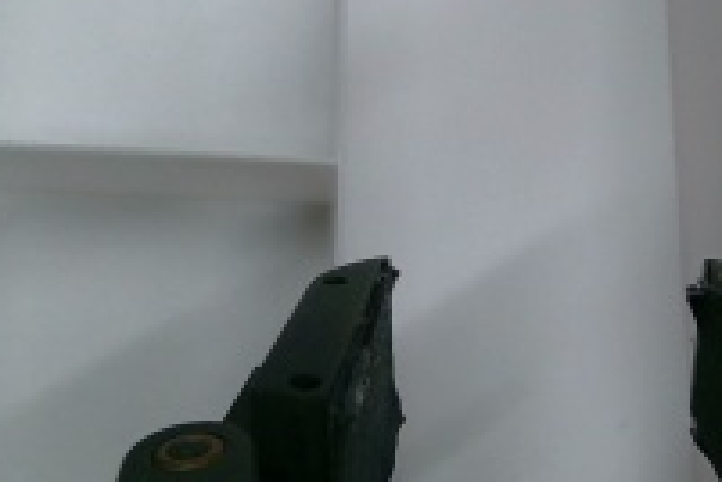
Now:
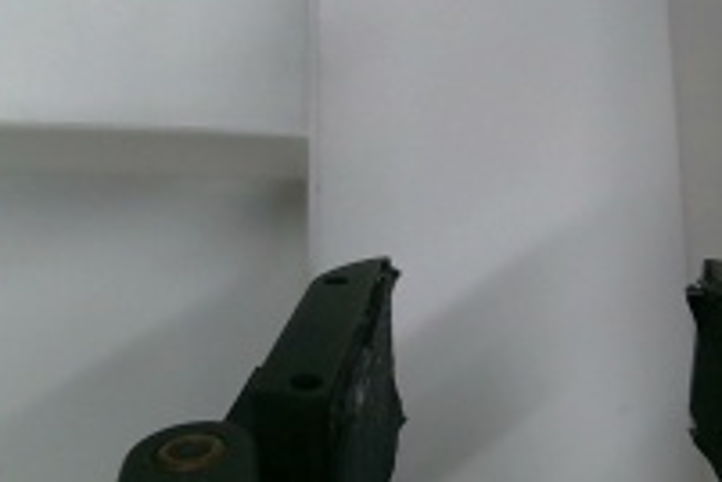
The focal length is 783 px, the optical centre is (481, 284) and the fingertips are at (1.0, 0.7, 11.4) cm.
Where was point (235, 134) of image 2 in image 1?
[267, 160]
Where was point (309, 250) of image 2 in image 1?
[329, 261]
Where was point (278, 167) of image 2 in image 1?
[305, 190]
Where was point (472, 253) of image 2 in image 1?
[478, 262]
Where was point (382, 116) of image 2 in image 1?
[400, 137]
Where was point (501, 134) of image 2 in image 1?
[508, 152]
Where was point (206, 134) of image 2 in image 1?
[242, 157]
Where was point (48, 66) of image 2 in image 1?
[98, 94]
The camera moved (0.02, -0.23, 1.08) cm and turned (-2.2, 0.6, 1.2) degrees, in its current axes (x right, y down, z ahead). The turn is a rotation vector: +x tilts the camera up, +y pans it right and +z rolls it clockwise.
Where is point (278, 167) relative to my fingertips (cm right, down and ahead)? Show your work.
Same point in image 1: (305, 190)
Lens distortion: small
Without the rotation = (305, 190) rotated by (2.2, -0.6, -1.2) degrees = (293, 163)
Parallax in x = 293 - 278 = 15 px
Pixels from centre = 293 - 481 = -188 px
Depth = (focal length · move right - pixels from centre · move ahead) / parallax = (783 · 0.02 - (-188) · 1.08) / 15 = (15.66 - (-203.04)) / 15 = 218.7 / 15 = 14.6 cm
Right of the camera = (x - centre x) · depth / focal length = (278 - 481) · 14.6 / 783 = -3.8 cm
Down from the camera = (y - centre y) · depth / focal length = (167 - 284) · 14.6 / 783 = -2.2 cm
Offset = (right, down, depth) - fingertips = (-3.8, -2.2, 14.6) - (1.0, 0.7, 11.4) = (-4.8, -2.9, 3.2) cm
Between the fingers? no
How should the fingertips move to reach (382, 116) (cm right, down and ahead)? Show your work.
Same point in image 1: (400, 137)
Lens distortion: small
Without the rotation = (400, 137) rotated by (2.2, -0.6, -1.2) degrees = (388, 107)
Parallax in y = 107 - 116 = -9 px, too small to triangulate
Depth ≈ 15.0 cm
Right of the camera = (x - centre x) · depth / focal length = (382 - 481) · 15.0 / 783 = -1.9 cm
Down from the camera = (y - centre y) · depth / focal length = (116 - 284) · 15.0 / 783 = -3.2 cm
Offset = (right, down, depth) - fingertips = (-1.9, -3.2, 15.0) - (1.0, 0.7, 11.4) = (-2.9, -3.9, 3.6) cm
Between the fingers? no
